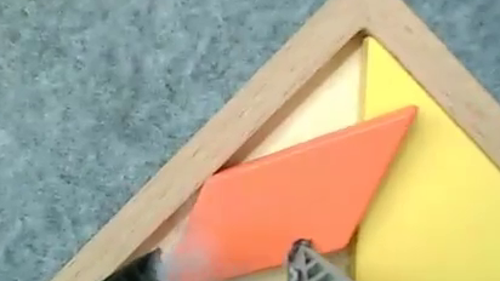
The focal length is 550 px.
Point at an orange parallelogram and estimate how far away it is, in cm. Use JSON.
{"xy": [291, 204], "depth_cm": 12.5}
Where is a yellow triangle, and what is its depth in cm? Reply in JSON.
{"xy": [461, 223], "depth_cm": 12.5}
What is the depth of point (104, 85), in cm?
13.6
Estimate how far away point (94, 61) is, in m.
0.135
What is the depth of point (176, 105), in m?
0.135
